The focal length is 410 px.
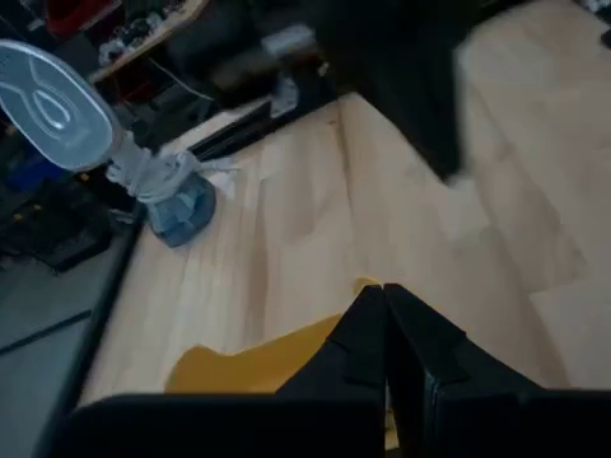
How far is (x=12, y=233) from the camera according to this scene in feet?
9.34

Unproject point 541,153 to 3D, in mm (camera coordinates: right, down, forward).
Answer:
(226, -72, 375)

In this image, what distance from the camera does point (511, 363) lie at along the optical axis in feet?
0.91

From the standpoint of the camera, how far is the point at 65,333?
245.4cm

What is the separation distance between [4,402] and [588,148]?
114.44 inches

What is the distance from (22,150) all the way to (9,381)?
5.934 ft

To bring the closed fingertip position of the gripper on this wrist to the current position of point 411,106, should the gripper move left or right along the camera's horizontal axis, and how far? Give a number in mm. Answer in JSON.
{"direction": "right", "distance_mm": 22}

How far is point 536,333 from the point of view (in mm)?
280

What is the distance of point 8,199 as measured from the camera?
3.11m

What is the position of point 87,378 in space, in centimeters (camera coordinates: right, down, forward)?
(-27.8, 19.2, 54.6)

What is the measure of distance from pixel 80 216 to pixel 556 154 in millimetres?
2987

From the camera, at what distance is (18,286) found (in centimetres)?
331.2

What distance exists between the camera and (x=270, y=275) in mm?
479

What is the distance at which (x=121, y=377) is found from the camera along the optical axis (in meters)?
0.51

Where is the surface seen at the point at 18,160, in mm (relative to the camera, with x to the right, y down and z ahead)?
(-2209, -526, 3352)

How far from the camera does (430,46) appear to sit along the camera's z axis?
15.5 centimetres

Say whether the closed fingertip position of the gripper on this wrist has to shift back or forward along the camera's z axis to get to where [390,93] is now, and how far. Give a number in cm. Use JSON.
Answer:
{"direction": "forward", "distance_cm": 5.3}

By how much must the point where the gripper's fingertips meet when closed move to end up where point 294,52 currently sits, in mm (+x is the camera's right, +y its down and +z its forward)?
(-23, -97, 72)

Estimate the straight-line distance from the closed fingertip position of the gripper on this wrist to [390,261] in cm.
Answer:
29.3

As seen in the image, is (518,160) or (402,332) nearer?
(402,332)

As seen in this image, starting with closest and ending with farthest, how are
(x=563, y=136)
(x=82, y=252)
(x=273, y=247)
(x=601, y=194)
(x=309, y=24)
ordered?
1. (x=309, y=24)
2. (x=601, y=194)
3. (x=563, y=136)
4. (x=273, y=247)
5. (x=82, y=252)

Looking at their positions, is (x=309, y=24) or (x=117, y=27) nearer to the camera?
(x=309, y=24)

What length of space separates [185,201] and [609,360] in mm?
546

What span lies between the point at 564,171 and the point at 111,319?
1.949 ft

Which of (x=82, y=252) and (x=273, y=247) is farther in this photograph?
(x=82, y=252)

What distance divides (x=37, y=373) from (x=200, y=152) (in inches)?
87.72

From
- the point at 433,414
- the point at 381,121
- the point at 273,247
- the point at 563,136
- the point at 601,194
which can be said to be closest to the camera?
the point at 433,414
